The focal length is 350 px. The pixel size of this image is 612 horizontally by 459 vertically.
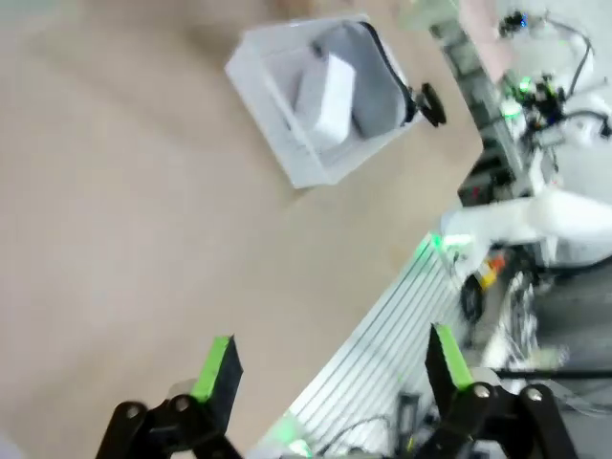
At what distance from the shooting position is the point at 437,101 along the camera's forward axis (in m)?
0.69

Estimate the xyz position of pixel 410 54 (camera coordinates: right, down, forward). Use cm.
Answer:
(24.6, -42.3, 71.3)

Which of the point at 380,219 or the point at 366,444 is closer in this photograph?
the point at 380,219

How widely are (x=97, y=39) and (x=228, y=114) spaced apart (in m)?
0.20

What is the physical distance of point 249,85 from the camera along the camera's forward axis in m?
0.41

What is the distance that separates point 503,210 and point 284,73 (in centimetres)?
65.7

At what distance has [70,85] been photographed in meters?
0.29

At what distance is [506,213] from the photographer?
78.7 cm

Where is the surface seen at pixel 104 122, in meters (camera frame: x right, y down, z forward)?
(-0.216, -0.120, 0.316)

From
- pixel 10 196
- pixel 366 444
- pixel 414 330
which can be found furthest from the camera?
pixel 414 330

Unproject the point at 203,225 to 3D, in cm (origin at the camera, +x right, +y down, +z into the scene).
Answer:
(-11.6, -1.1, 38.0)

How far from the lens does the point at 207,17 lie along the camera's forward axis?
0.40m

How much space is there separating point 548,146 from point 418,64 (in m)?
1.80

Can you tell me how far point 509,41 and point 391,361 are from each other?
215.5 cm

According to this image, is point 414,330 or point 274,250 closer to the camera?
point 274,250

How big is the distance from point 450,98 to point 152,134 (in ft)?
2.50

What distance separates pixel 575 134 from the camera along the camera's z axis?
0.75 meters

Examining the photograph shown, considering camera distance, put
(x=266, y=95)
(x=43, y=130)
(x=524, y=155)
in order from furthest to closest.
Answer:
(x=524, y=155)
(x=266, y=95)
(x=43, y=130)

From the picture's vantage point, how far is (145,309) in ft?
1.07

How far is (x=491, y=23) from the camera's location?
5.158 feet

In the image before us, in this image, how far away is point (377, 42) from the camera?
46.8 centimetres

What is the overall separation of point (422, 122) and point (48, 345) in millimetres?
751

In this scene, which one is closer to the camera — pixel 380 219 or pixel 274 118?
pixel 274 118
